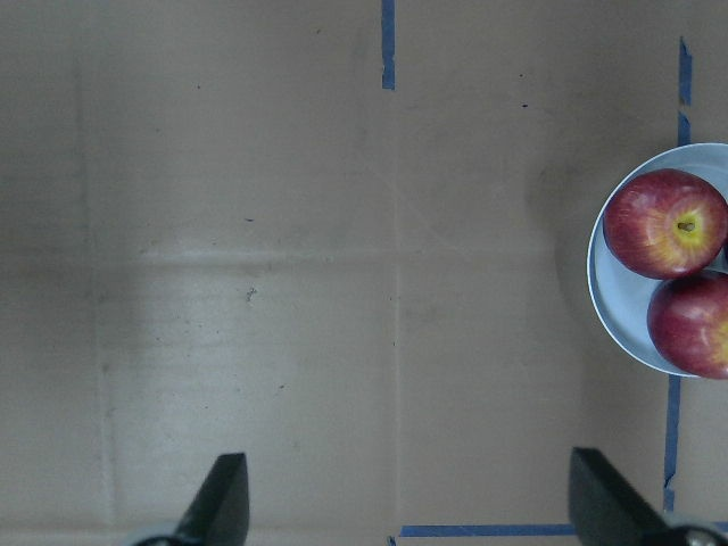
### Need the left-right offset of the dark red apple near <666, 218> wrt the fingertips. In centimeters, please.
right: 19.0

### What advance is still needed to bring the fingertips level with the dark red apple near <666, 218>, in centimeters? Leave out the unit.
20.9

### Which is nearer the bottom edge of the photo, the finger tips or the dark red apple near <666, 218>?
the finger tips

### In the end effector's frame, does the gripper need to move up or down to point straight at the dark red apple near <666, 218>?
up

